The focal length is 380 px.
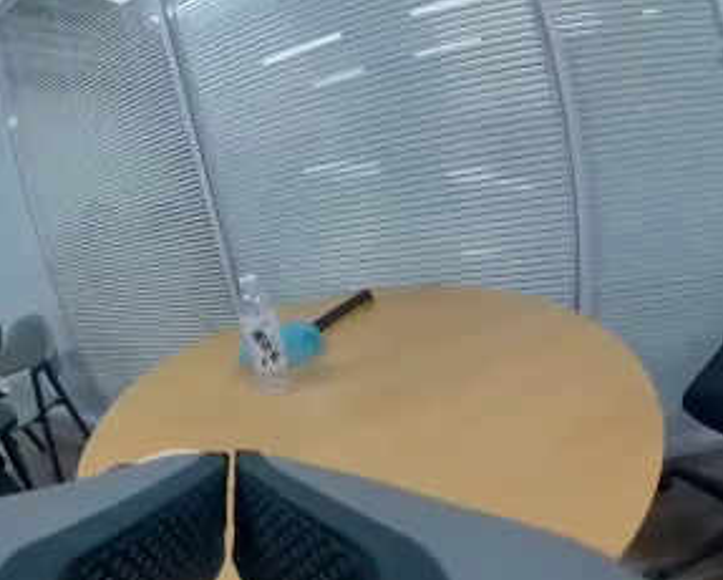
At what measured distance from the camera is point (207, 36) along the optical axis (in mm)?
1045

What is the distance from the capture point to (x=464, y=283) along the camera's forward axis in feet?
3.866

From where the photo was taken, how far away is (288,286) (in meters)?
1.295

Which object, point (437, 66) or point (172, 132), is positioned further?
point (172, 132)

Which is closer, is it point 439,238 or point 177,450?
point 177,450

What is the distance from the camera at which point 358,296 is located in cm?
108.1

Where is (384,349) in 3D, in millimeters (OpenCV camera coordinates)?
(49, 123, 815)

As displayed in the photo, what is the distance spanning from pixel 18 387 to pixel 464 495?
222.6 centimetres

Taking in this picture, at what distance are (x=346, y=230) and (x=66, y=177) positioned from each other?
1292mm

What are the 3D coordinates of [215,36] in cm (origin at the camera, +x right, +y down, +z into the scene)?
(-43.0, -84.2, 104.1)

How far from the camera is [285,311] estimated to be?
3.842 ft

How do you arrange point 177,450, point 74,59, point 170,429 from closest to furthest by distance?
point 177,450 → point 170,429 → point 74,59

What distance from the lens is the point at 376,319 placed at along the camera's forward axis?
0.978 m

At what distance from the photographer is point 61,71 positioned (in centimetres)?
114.7

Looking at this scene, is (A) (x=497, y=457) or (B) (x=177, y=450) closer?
(A) (x=497, y=457)

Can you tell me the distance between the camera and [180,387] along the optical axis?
2.507 ft

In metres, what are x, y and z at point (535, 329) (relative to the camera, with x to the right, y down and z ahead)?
(0.349, 0.077, 0.781)

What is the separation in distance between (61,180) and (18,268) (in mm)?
741

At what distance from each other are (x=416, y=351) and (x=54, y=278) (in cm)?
183.4

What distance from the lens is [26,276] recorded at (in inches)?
61.92

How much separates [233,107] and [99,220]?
0.814 meters

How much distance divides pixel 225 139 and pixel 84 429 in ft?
5.205

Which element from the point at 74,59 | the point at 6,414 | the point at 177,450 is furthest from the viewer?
the point at 74,59
